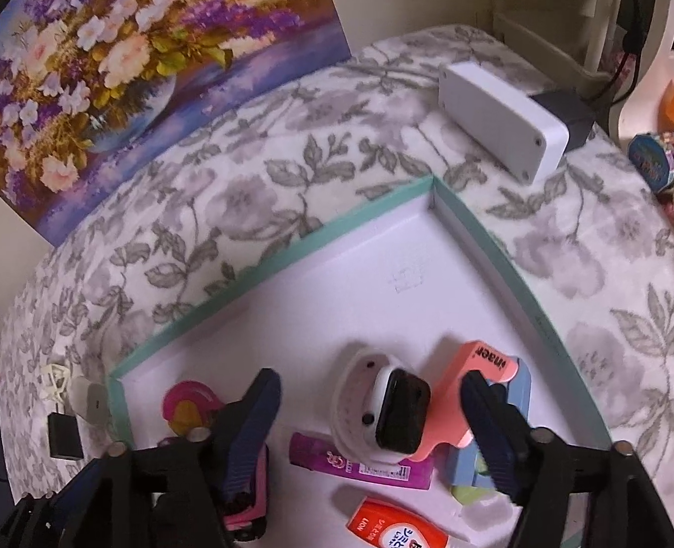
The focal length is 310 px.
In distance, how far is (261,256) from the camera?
0.725 ft

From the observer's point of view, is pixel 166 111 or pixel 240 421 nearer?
pixel 240 421

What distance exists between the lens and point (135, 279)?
0.853 ft

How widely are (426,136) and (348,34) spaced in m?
0.23

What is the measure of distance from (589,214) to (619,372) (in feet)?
0.37

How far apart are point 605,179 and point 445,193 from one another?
151 mm

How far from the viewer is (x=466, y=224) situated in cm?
16.5

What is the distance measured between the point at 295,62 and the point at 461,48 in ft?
0.65

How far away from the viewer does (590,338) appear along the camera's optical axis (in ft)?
0.44

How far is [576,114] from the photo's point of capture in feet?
0.51

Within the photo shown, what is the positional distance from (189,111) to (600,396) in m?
0.47

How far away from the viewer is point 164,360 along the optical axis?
0.681 ft

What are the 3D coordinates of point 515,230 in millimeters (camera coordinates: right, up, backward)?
(115, 30, -174)

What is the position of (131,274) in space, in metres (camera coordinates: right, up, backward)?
(-0.212, 0.003, -0.265)

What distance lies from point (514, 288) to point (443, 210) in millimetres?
66

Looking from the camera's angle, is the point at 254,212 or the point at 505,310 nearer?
the point at 505,310

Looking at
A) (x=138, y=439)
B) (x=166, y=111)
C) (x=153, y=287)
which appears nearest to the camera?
(x=138, y=439)

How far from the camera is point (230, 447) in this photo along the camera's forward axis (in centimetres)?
7.0

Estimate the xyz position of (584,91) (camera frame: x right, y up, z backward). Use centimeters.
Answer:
(27.5, 21.9, -21.8)

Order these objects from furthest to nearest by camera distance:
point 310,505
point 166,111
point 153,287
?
point 166,111 > point 153,287 > point 310,505

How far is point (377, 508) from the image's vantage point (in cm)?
12.0

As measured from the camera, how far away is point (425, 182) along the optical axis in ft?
0.57

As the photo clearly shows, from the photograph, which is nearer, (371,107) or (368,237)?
(368,237)
